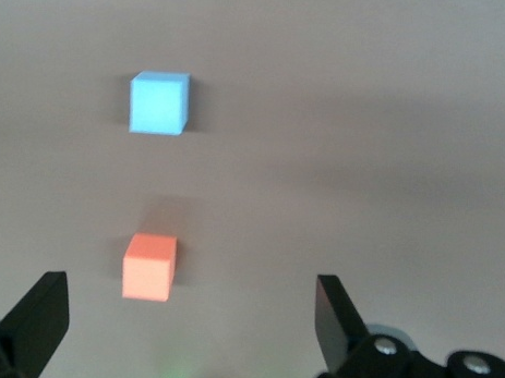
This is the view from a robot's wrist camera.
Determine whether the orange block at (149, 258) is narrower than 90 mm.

yes

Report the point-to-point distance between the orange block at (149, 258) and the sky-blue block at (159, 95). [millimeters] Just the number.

224

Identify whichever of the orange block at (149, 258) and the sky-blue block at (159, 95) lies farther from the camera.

orange block

